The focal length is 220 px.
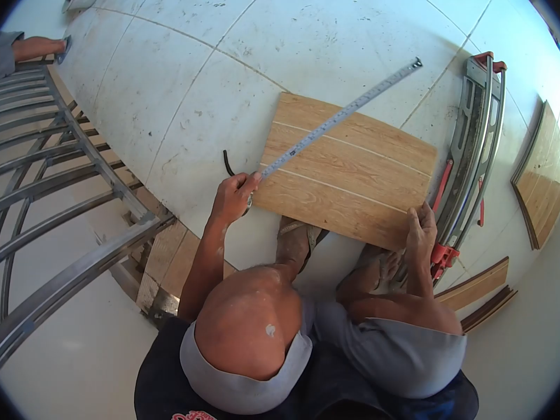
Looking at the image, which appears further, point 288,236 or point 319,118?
point 288,236

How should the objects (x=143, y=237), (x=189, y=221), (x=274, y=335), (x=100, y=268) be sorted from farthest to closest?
(x=189, y=221) > (x=143, y=237) > (x=100, y=268) > (x=274, y=335)

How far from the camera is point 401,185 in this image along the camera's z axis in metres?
0.442

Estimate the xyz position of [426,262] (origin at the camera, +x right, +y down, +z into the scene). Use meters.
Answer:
(0.301, 0.109, 0.358)

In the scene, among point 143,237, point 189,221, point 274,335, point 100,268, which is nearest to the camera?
point 274,335

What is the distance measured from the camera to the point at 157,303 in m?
0.935

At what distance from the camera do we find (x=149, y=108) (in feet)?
1.808

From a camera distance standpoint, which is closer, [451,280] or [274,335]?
[274,335]

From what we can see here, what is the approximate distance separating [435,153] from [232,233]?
69.7 cm

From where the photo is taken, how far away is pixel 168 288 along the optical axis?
830 millimetres

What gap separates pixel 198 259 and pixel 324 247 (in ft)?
1.186

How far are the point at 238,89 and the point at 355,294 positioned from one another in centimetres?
61.7

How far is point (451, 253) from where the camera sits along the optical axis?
1.331ft

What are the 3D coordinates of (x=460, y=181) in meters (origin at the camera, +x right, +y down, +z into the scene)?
(0.457, -0.071, 0.400)

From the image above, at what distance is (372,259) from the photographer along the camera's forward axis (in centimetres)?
51.1

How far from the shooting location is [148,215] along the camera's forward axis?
0.542 metres

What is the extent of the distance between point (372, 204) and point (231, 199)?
0.312m

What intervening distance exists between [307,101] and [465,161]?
0.430 metres

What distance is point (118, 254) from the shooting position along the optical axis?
42.2cm

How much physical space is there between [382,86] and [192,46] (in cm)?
53.1

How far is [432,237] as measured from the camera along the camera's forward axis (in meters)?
0.369

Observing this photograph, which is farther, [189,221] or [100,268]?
[189,221]

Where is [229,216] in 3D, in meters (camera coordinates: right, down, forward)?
(-0.105, 0.013, 0.436)
